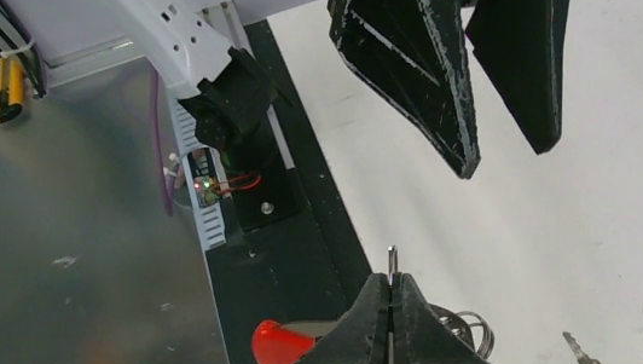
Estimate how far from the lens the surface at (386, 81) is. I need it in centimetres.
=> I'd say 22.3 centimetres.
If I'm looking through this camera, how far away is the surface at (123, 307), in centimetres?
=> Roughly 57.3 centimetres from the viewpoint.
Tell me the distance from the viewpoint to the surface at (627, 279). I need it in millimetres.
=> About 474 millimetres.
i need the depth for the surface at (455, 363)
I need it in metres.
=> Close to 0.078 metres.
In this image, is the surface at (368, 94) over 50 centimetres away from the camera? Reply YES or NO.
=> YES.
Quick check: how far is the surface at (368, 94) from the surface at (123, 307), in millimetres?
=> It's about 377 millimetres.
